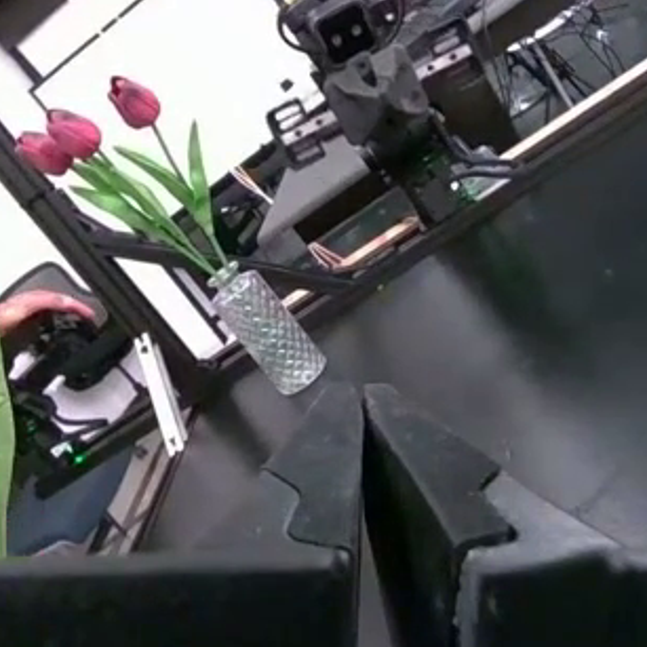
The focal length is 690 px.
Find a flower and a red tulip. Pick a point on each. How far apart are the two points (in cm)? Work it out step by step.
Flower: pixel (131, 95), depth ≈ 55.0 cm
Red tulip: pixel (74, 133), depth ≈ 53.5 cm
Offset in the image plane ≈ 5.3 cm
Depth offset = 55.0 - 53.5 = 1.5 cm
Straight-line distance = √(offset in the image plane² + depth offset²) = √(5.3² + 1.5²) = 5.5 cm
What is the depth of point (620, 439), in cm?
34.2
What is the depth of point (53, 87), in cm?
337.4
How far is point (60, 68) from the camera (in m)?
3.354
